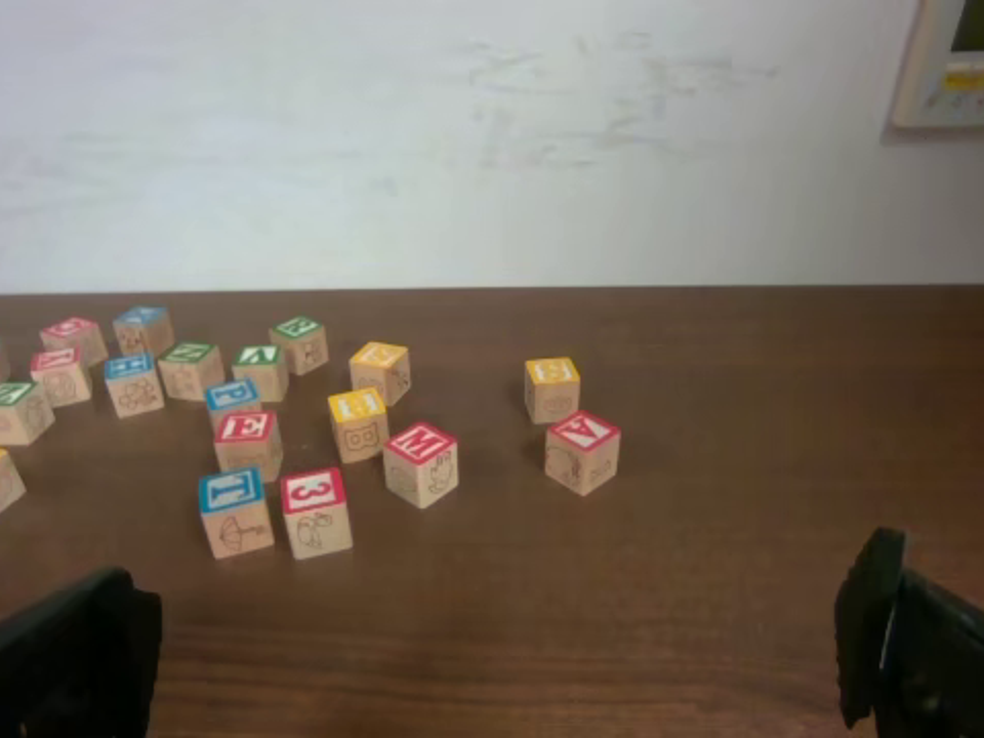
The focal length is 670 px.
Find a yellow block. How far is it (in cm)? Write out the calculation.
Position in the image: (353, 406)
Endpoints: (332, 410), (380, 399)
Apparent size = √((380 - 332)² + (410 - 399)²) = 49 px
True size ≈ 2.9 cm
Distance = focal length × true size / apparent size = 670 × 2.9 / 49 = 39.7 cm
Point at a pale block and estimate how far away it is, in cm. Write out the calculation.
Position in the image: (581, 437)
Endpoints: (547, 435), (615, 469)
Apparent size = √((615 - 547)² + (469 - 435)²) = 76 px
True size ≈ 4.3 cm
Distance = focal length × true size / apparent size = 670 × 4.3 / 76 = 37.9 cm
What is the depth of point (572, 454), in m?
0.36
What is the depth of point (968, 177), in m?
0.57
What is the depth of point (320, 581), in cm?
32.0
